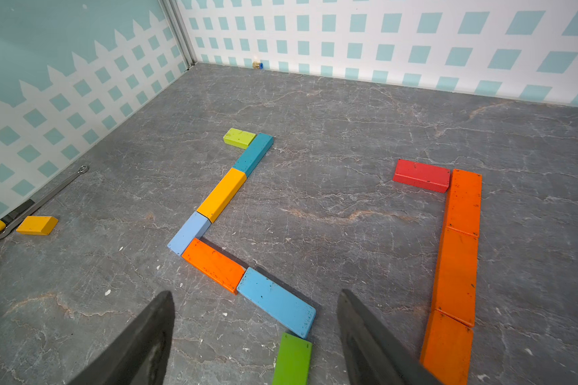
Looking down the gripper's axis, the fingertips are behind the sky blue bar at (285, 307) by 10 centimeters.
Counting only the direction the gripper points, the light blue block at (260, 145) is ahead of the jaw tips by 32 centimeters.
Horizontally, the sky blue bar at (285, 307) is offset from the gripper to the right.
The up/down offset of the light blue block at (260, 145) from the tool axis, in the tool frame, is 4 centimeters down.
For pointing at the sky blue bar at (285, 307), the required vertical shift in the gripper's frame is down.
